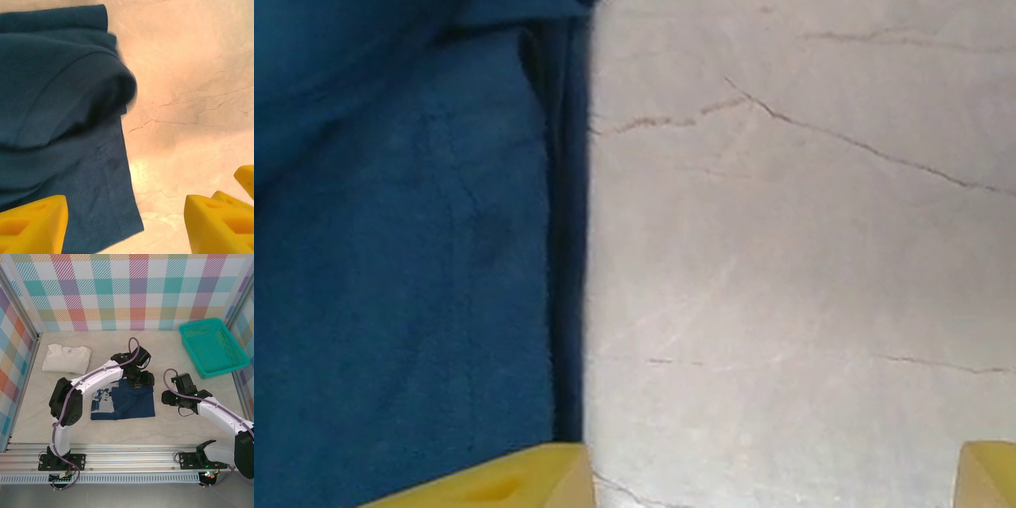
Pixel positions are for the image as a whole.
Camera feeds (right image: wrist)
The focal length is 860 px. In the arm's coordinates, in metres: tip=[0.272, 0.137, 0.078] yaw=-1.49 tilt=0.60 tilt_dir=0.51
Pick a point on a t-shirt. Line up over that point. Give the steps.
T-shirt: at (313, 76)
Spot straight below the gripper: (873, 382)
Offset right in the picture ~ -0.106 m
Offset up in the picture ~ 0.060 m
Picture right, in the arm's axes = (cos(yaw), sin(yaw)) = (cos(-1.49), sin(-1.49)) = (0.081, -0.997)
Picture up, in the arm's axes = (-sin(yaw), cos(yaw)) = (0.997, 0.081)
Move = offset right * picture right + offset up * picture up = -0.106 * (0.081, -0.997) + 0.060 * (0.997, 0.081) = (0.051, 0.111) m
Goal = tip + move = (0.272, 0.137) + (0.051, 0.111) = (0.323, 0.248) m
Distance to move = sqrt(0.051**2 + 0.111**2) = 0.122 m
Lined up before moving (within 0.02 m)? 0.122 >= 0.02, so no
